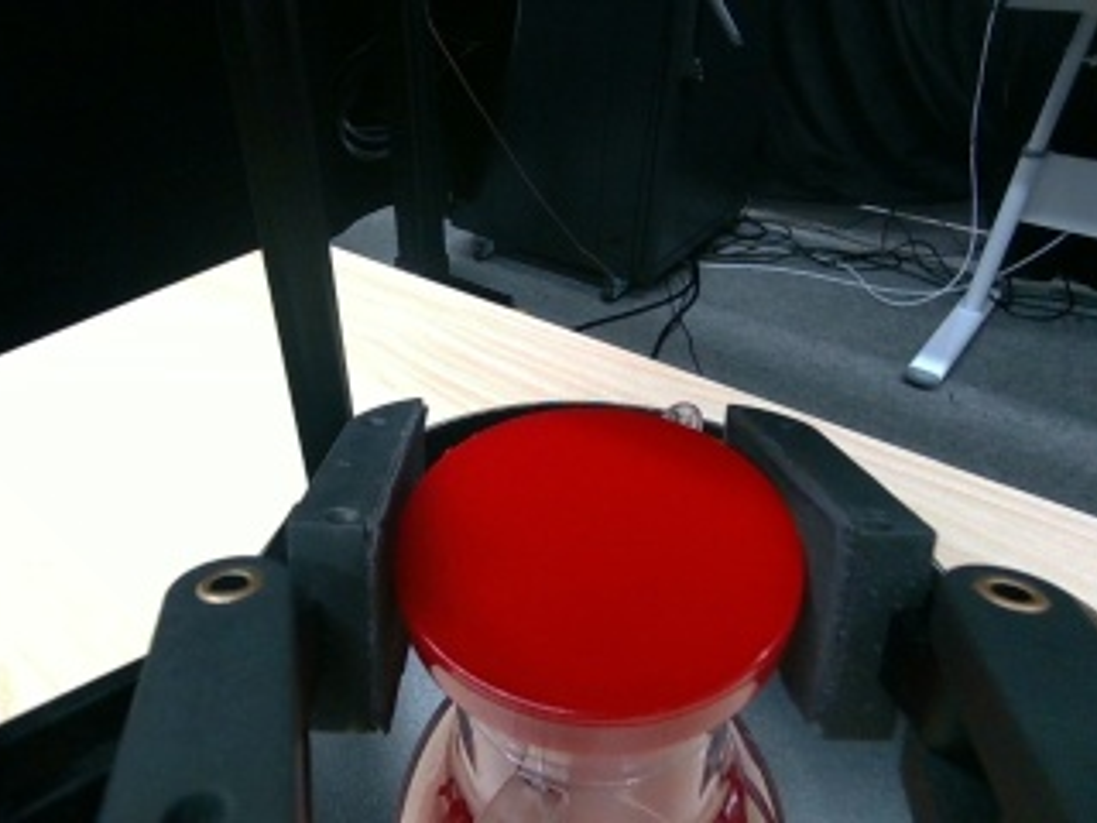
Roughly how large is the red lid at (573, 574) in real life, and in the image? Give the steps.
Real span: about 3.9 cm
Opposite edges: (399, 574), (800, 574)
Apparent span = 800 - 399 = 401 px
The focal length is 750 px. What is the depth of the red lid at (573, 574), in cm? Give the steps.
Distance from the camera = focal length * real span / apparent span = 750 * 3.9 / 401 = 7.3 cm
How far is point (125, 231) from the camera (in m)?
1.016
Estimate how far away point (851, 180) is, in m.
1.974
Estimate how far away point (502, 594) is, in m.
0.070
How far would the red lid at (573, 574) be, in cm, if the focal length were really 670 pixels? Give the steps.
Distance from the camera = focal length * real span / apparent span = 670 * 3.9 / 401 = 6.5 cm
